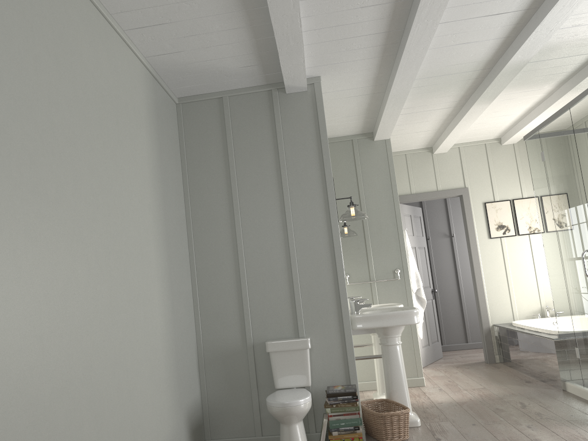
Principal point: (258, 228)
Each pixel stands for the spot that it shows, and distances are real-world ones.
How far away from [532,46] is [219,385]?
3.37 metres

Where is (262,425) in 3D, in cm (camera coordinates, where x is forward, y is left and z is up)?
(378, -3, -146)

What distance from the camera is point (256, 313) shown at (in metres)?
3.87

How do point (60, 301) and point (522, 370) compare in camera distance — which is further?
point (522, 370)

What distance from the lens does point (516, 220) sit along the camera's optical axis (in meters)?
6.34

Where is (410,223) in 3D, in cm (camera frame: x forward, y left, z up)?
(682, -205, 7)

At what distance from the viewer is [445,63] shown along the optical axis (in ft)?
13.1

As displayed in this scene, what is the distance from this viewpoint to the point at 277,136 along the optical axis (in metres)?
3.99

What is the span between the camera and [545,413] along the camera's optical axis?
3.93 metres

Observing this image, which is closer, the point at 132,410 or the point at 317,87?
the point at 132,410

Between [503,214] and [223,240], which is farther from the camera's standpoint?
[503,214]

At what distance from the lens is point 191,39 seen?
3.22 m

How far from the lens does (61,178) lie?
211 centimetres

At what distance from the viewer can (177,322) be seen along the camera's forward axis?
11.4 ft

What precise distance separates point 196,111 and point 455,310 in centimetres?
534

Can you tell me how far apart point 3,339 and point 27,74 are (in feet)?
3.30

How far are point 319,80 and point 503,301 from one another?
3990mm

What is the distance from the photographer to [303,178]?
155 inches

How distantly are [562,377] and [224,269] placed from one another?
3219 millimetres

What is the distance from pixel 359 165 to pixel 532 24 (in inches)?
96.6

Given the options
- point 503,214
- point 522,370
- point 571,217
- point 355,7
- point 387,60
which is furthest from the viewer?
point 503,214

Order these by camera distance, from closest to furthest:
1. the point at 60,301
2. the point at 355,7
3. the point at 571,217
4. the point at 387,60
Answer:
the point at 60,301 → the point at 355,7 → the point at 387,60 → the point at 571,217

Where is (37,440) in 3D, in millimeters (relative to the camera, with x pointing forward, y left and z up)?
(1734, 755, -723)
